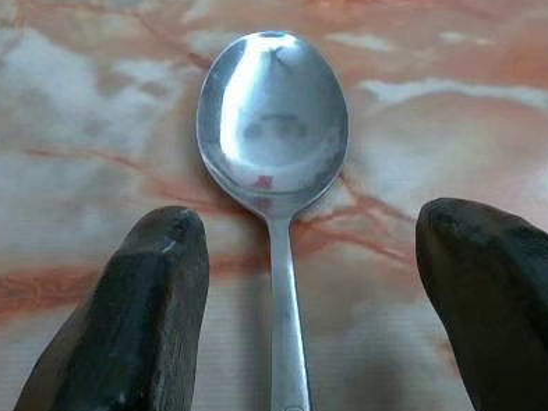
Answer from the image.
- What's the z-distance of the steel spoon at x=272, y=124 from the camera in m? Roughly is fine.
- Approx. 0.15 m.
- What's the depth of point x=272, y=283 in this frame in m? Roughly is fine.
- Approx. 0.12 m.
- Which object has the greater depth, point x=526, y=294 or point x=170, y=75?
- Point x=170, y=75.
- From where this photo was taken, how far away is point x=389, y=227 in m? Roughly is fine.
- Approx. 0.13 m.
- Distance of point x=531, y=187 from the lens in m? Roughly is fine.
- Approx. 0.14 m.
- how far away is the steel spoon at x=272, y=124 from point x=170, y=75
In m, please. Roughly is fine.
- Approx. 0.04 m.
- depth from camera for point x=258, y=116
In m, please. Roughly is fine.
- Approx. 0.15 m.
